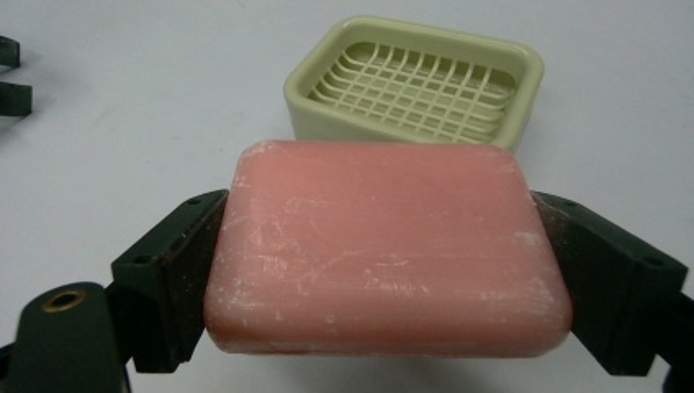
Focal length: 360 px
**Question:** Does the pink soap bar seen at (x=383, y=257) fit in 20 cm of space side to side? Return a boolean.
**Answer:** true

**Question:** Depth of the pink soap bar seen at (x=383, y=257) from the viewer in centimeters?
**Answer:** 7.4 cm

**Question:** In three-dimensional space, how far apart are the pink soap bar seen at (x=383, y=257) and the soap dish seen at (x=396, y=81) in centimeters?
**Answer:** 15.5 cm

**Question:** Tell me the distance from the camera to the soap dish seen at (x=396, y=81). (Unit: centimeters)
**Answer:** 20.6 cm

